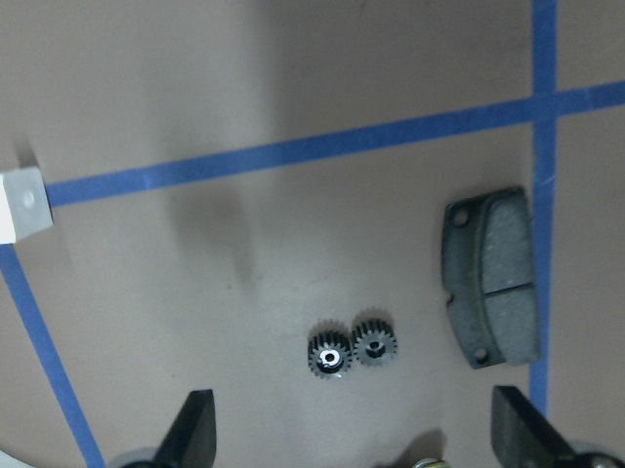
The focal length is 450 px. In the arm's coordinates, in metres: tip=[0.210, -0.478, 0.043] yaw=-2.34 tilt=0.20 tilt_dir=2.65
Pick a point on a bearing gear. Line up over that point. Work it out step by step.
Bearing gear: at (374, 344)
Going straight down, the gripper lands at: (333, 313)
Gap right in the image ≈ 0.020 m
Gap up in the image ≈ -0.016 m
Image right, in the arm's axes = (cos(yaw), sin(yaw)) = (cos(-2.34), sin(-2.34)) = (-0.696, -0.718)
Image up, in the arm's axes = (-sin(yaw), cos(yaw)) = (0.718, -0.696)
Move = gap right * image right + gap up * image up = 0.020 * (-0.696, -0.718) + (-0.016) * (0.718, -0.696) = (-0.025, -0.003) m
Goal = tip + move = (0.210, -0.478) + (-0.025, -0.003) = (0.185, -0.481) m
Length of the move = sqrt((-0.025)^2 + (-0.003)^2) = 0.025 m
Lined up already (within 0.02 m)? 0.025 >= 0.02, so no
